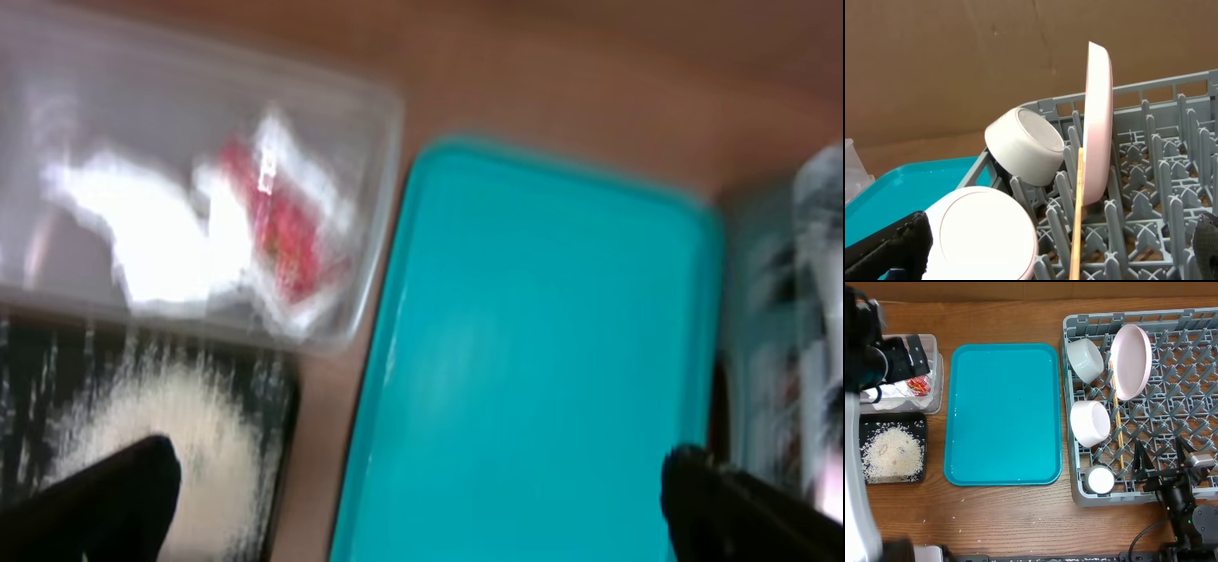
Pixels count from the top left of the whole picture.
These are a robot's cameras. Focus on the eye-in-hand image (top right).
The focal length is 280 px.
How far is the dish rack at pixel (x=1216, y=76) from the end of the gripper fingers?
0.419 m
